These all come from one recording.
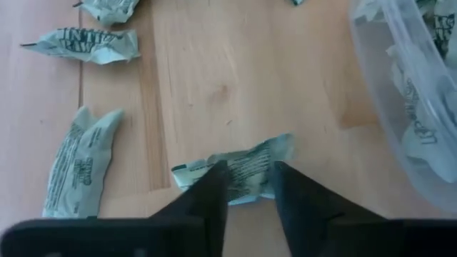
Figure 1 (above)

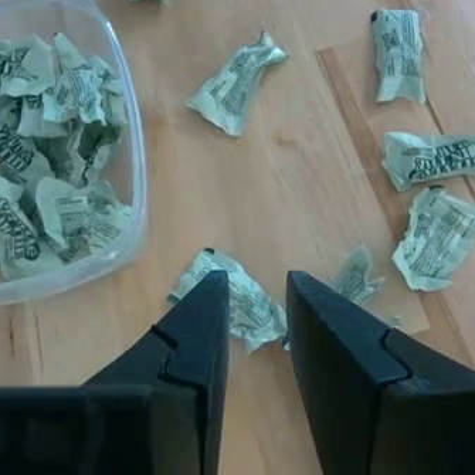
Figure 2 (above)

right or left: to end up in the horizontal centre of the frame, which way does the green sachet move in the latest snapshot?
left
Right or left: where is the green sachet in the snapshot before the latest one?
left
